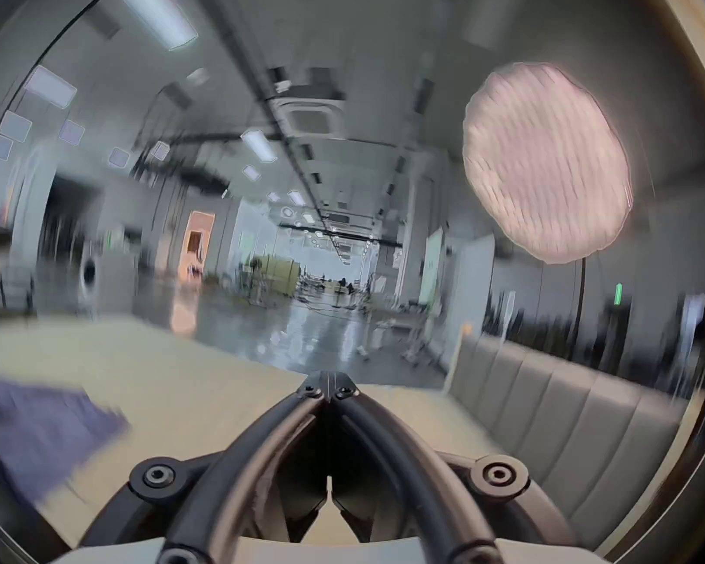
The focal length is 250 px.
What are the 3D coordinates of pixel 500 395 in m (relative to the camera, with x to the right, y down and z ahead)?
(0.572, 0.436, 0.781)

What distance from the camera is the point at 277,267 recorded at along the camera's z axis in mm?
6622

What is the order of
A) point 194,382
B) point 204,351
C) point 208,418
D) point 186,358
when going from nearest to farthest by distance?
point 208,418
point 194,382
point 186,358
point 204,351

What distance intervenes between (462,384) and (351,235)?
20.434ft

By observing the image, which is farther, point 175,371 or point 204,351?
point 204,351

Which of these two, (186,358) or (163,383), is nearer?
(163,383)

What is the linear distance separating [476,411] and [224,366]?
117.4 cm

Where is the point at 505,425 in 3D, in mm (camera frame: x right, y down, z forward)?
(553, 511, 680)

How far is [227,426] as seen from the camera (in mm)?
617

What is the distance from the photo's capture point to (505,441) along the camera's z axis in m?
0.644

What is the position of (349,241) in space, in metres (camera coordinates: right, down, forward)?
(-0.086, -1.141, 6.995)

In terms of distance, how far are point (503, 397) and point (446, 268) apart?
3.835 m

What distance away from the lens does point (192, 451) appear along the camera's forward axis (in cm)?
43.8

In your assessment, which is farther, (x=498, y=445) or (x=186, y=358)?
(x=186, y=358)

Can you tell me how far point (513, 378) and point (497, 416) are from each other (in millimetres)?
155

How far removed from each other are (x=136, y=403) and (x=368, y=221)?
6.944 meters

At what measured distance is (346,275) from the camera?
22.728ft

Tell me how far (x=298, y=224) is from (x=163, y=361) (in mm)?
6542

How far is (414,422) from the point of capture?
1032 mm

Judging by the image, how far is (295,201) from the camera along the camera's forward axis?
693.5cm

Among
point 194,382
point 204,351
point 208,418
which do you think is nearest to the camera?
point 208,418

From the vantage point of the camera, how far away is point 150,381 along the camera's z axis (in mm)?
630

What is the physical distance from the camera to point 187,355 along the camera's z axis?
0.991 meters
